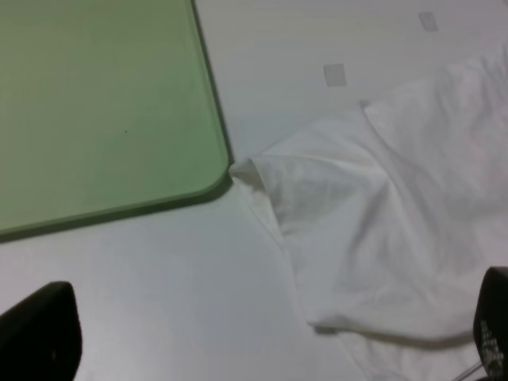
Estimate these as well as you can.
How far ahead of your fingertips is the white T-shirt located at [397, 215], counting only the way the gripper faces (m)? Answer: ~0.257 m.
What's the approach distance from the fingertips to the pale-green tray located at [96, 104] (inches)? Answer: ~13.7 in.
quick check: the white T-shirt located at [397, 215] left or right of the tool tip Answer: Right.
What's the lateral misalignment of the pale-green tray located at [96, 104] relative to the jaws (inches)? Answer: Left by 6.0 in.
